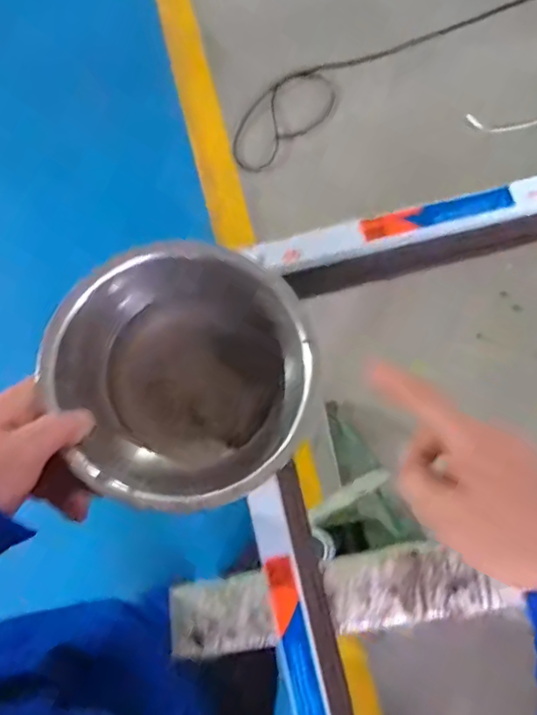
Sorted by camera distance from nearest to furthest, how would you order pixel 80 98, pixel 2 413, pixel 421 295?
pixel 2 413 < pixel 421 295 < pixel 80 98

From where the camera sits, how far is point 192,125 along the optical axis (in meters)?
1.63

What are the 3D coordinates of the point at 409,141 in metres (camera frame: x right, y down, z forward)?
(0.479, -0.734, 1.857)

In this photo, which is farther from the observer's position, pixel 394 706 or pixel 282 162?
pixel 282 162

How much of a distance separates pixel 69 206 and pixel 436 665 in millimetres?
1808

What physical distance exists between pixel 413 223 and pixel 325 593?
0.38m

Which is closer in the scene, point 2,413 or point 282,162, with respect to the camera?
point 2,413

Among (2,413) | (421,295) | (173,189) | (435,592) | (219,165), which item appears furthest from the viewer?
(173,189)

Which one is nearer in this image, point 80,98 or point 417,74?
point 417,74

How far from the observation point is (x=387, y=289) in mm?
1461

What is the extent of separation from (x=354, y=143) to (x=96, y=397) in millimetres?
1532

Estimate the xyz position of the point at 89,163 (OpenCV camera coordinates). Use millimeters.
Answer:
(-633, -688, 1937)

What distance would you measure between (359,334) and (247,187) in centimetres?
50.7

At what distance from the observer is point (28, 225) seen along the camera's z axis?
1875mm

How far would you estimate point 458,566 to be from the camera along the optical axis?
542mm

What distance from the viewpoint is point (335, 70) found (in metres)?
1.61

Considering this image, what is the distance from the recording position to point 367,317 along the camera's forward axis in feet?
4.91

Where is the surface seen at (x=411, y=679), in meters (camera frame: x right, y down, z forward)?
(0.335, 0.756, 1.283)

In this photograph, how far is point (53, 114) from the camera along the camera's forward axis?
1.83m

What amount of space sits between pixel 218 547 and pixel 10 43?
1.67 metres

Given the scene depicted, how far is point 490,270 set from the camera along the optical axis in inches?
53.14

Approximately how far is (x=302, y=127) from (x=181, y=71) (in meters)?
0.45

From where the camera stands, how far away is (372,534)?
2.590 ft
